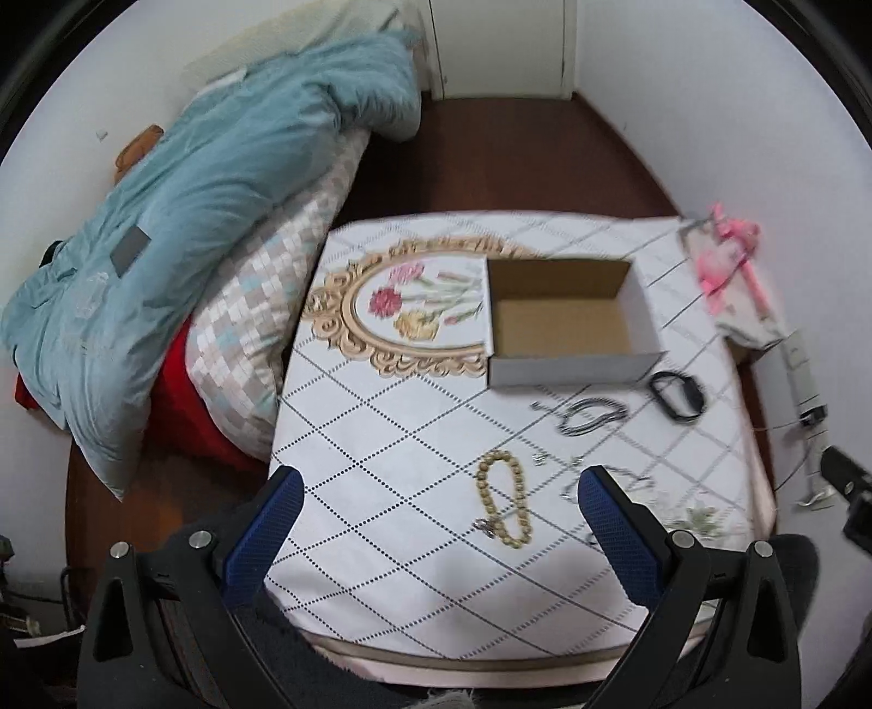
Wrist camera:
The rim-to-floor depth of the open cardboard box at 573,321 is 6 centimeters.
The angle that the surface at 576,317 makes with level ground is 0°.
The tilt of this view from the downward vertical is 28°.
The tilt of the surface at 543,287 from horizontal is 85°.
